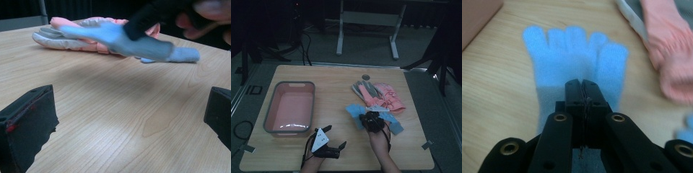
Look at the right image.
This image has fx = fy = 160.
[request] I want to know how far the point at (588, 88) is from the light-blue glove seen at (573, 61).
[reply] 0.091 m
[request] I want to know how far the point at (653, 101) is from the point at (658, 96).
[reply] 0.009 m
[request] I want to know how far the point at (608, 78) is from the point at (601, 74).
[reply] 0.010 m
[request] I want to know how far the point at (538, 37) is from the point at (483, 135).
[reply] 0.140 m
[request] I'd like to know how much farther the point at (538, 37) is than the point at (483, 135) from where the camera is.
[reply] 0.032 m
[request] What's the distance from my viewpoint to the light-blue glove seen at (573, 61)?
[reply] 0.182 m
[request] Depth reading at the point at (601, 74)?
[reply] 0.177 m
